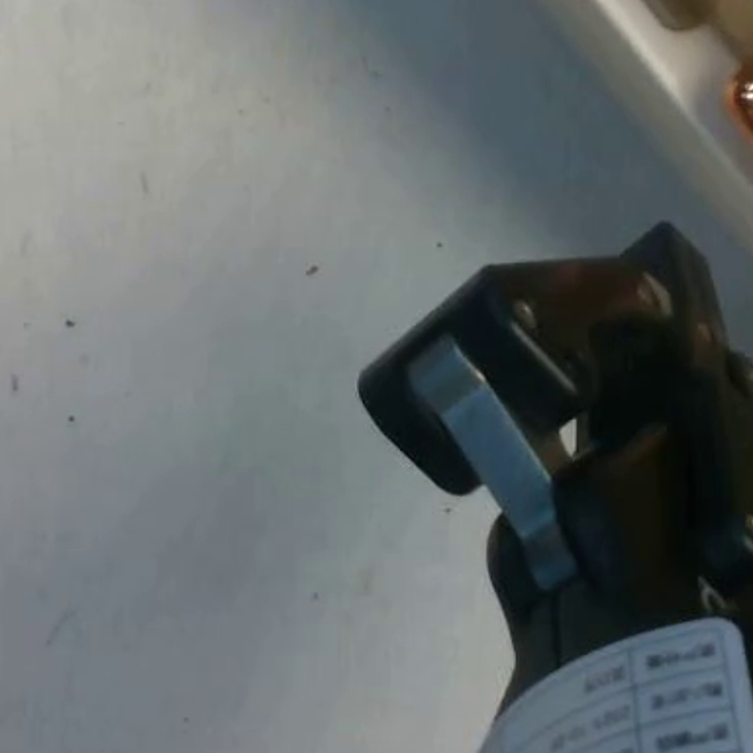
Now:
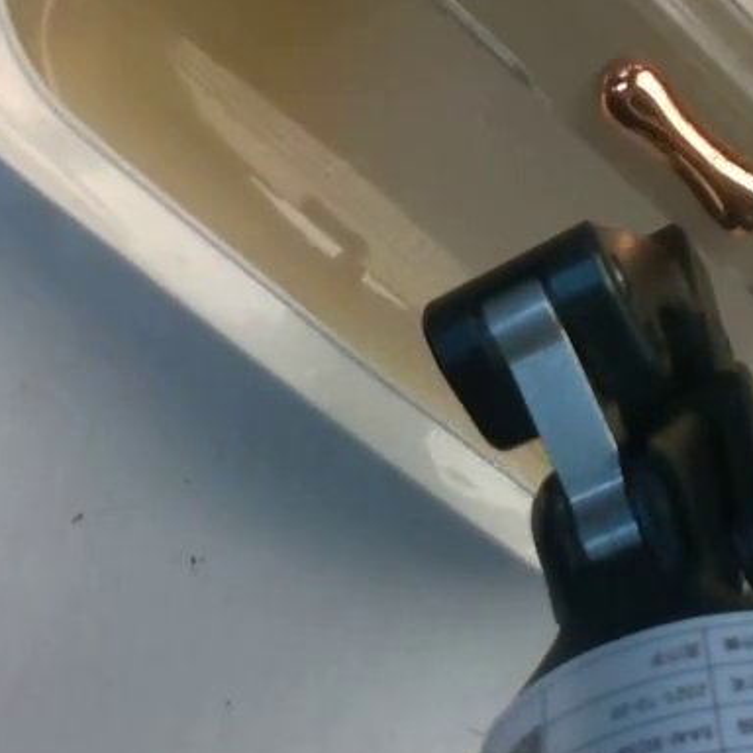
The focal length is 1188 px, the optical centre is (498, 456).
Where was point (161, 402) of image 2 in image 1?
[422, 144]
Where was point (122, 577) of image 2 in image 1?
[350, 351]
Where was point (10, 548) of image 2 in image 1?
[228, 298]
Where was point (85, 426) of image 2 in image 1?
[331, 161]
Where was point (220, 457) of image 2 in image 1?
[480, 223]
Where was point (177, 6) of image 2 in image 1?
out of view
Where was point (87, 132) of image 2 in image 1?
out of view
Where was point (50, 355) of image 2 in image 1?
[300, 64]
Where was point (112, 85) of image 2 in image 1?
out of view
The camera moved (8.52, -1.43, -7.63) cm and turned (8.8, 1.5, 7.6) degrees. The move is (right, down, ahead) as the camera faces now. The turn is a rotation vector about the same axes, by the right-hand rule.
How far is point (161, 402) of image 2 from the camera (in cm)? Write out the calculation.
Match in image 1: (422, 144)
Lens distortion: small
Without the rotation = (422, 144) rotated by (-8.8, -1.5, -7.6) degrees = (365, 346)
Disparity in x = 365 - 161 = 204 px
Pixels from centre = 365 - 498 = -133 px
Depth = (focal length × move right - pixels from centre × move ahead) / disparity = (1188 × 8.52 - (-133) × (-7.63)) / 204 = (10121.76 - 1014.79) / 204 = 9106.97 / 204 = 44.6 cm
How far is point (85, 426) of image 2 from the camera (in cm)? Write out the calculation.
Match in image 1: (331, 161)
Lens distortion: small
Without the rotation = (331, 161) rotated by (-8.8, -1.5, -7.6) degrees = (279, 374)
Disparity in x = 279 - 85 = 194 px
Pixels from centre = 279 - 498 = -219 px
Depth = (focal length × move right - pixels from centre × move ahead) / disparity = (1188 × 8.52 - (-219) × (-7.63)) / 194 = (10121.76 - 1670.97) / 194 = 8450.79 / 194 = 43.6 cm
